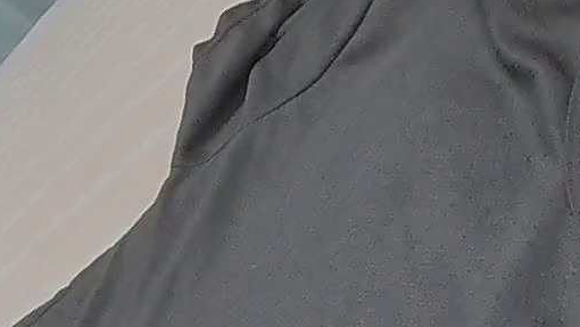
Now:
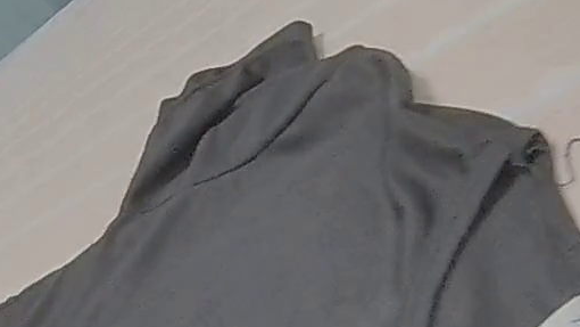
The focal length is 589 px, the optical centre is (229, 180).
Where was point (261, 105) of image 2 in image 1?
[312, 24]
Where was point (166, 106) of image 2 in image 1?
[200, 51]
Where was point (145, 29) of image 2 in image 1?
[142, 4]
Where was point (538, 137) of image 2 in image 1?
out of view
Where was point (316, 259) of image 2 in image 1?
[437, 152]
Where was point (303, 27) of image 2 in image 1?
out of view
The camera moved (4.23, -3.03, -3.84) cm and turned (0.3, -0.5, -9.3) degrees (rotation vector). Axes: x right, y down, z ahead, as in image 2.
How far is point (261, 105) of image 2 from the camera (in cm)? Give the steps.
Match in image 1: (312, 24)
Lens distortion: small
Corrected for the turn = (312, 24) rotated by (-0.3, 0.5, 9.3) degrees = (341, 43)
Shift in x = 341 - 261 = 80 px
Pixels from centre = 341 - 229 = 112 px
Depth = (focal length * move right - pixels from centre * move ahead) / shift = (589 * 4.23 - 112 * (-3.84)) / 80 = (2491.47 - (-430.08)) / 80 = 2921.55 / 80 = 36.5 cm
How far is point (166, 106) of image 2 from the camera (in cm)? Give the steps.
Match in image 1: (200, 51)
Lens distortion: small
Corrected for the turn = (200, 51) rotated by (-0.3, 0.5, 9.3) degrees = (226, 52)
Shift in x = 226 - 166 = 60 px
Pixels from centre = 226 - 229 = -3 px
Depth = (focal length * move right - pixels from centre * move ahead) / shift = (589 * 4.23 - (-3) * (-3.84)) / 60 = (2491.47 - 11.52) / 60 = 2479.95 / 60 = 41.3 cm
